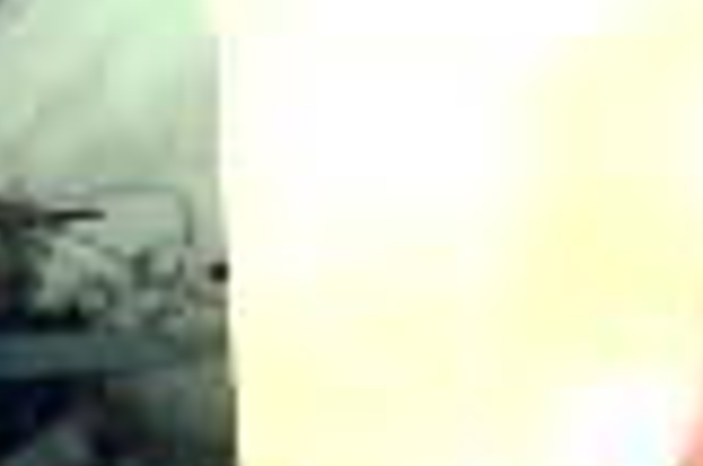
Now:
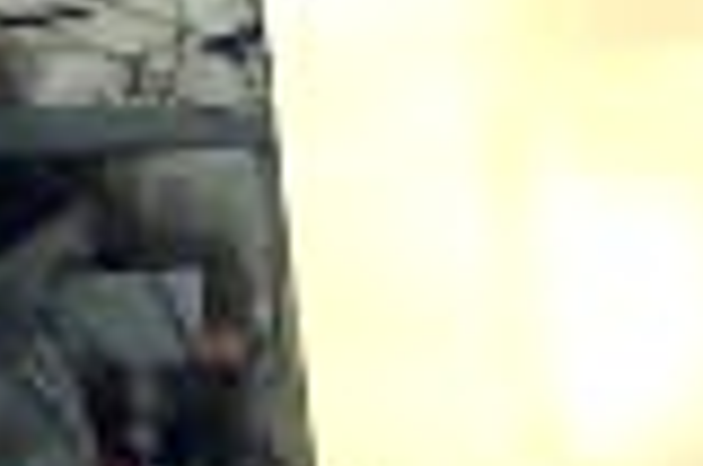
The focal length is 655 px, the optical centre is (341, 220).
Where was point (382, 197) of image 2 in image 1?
out of view
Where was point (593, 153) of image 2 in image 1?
out of view
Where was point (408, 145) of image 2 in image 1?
out of view
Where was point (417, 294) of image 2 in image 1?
out of view
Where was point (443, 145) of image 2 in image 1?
out of view
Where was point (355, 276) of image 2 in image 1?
out of view
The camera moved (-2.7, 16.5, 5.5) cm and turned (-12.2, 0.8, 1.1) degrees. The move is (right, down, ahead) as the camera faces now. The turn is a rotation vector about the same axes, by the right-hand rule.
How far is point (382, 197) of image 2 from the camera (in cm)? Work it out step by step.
Same point in image 1: out of view, so can't triangulate
Depth by eye ≈ 32.5 cm
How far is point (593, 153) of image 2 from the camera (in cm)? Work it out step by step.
Same point in image 1: out of view, so can't triangulate
Depth by eye ≈ 25.2 cm
